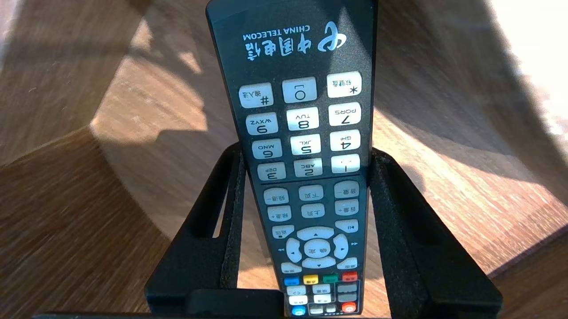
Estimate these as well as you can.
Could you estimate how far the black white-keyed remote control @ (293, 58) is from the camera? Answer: Approximately 3.9 inches.
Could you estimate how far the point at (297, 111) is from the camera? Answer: Approximately 4.3 inches.
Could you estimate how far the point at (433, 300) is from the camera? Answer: Approximately 2.6 inches.
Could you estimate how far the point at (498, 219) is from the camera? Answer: Approximately 6.6 inches.
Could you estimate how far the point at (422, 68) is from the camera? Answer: Approximately 5.4 inches.
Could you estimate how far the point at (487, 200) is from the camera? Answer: Approximately 6.4 inches.
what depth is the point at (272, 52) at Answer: Approximately 3.9 inches.
